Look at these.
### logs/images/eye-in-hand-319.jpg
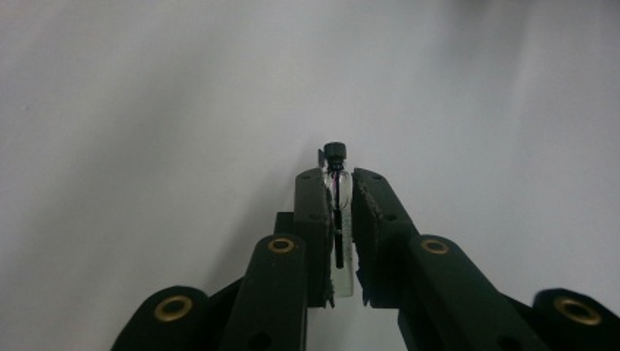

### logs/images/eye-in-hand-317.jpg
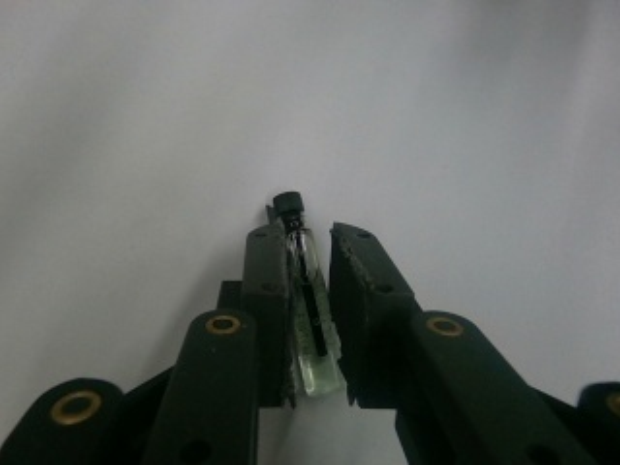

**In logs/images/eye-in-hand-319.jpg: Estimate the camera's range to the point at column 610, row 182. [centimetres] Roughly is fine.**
15

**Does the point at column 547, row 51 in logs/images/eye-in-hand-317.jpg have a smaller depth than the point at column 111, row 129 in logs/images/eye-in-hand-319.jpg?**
No

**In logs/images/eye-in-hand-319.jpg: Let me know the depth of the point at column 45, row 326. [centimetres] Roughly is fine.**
11

